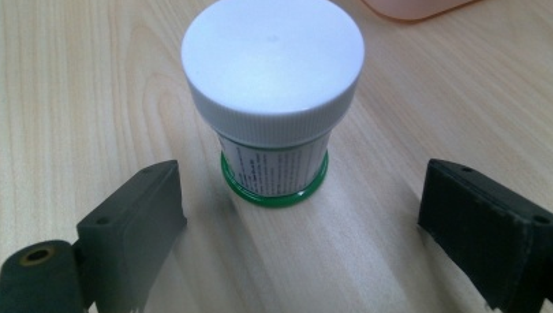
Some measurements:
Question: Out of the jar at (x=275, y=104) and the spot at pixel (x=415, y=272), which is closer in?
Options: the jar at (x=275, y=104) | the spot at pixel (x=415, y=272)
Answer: the jar at (x=275, y=104)

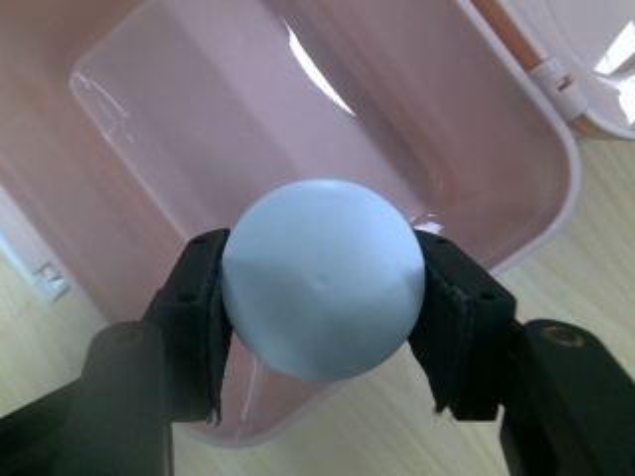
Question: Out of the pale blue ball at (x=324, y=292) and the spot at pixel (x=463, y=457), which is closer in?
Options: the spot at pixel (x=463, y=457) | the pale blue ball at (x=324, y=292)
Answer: the pale blue ball at (x=324, y=292)

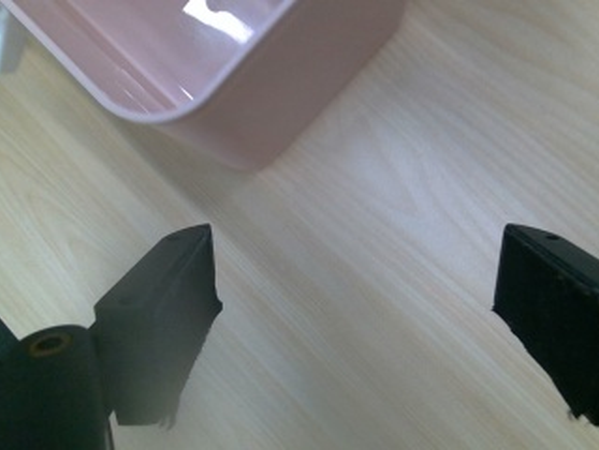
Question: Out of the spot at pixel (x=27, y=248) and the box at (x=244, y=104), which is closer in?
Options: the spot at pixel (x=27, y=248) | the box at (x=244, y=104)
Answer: the box at (x=244, y=104)

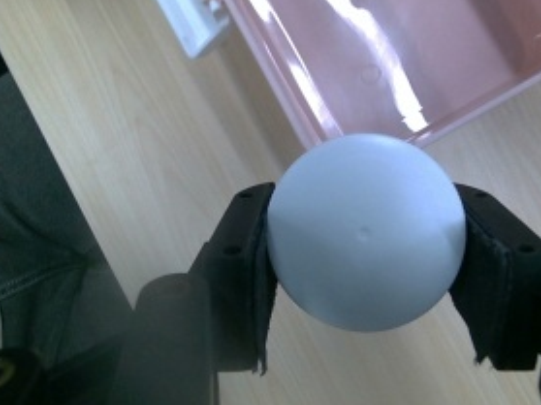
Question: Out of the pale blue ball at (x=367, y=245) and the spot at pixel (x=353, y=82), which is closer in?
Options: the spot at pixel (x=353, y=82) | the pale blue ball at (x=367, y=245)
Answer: the pale blue ball at (x=367, y=245)

